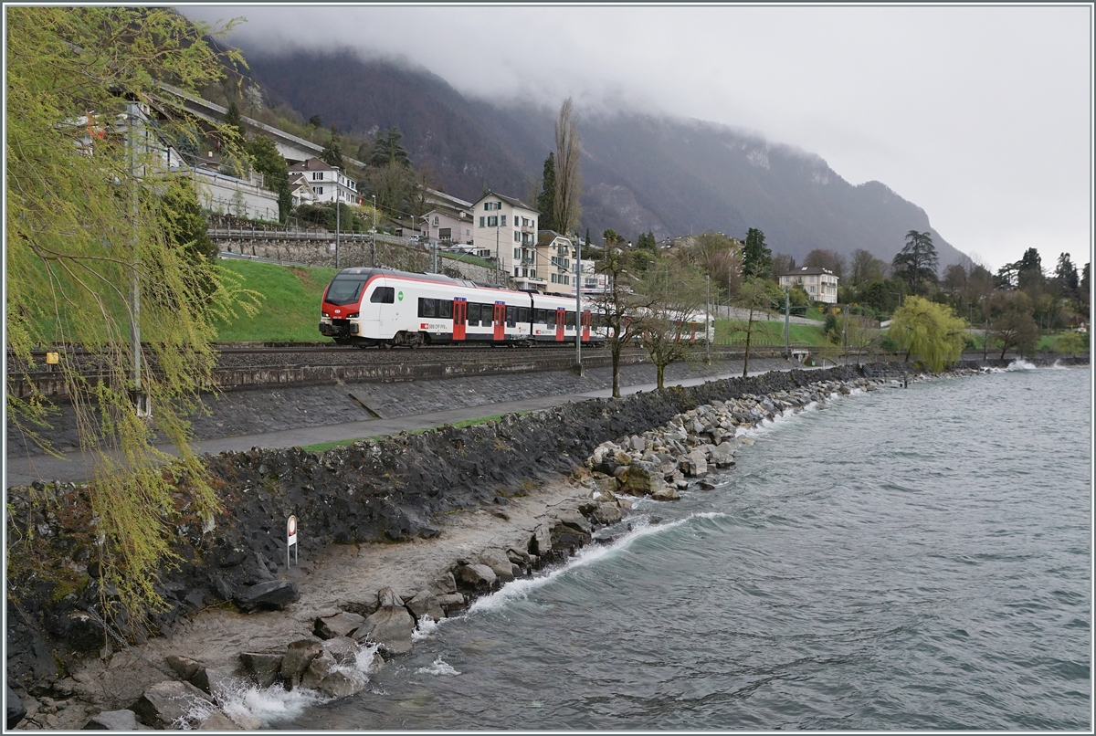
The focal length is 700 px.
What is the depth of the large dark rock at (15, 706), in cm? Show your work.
Opposite edges: (11, 688), (10, 729)
Real size ≈ 37.2 cm
Apparent size = √((11 − 10)² + (729 − 688)²) = 41 px
Distance = focal length × real size / apparent size = 700 × 37.2 / 41 = 635.1 cm
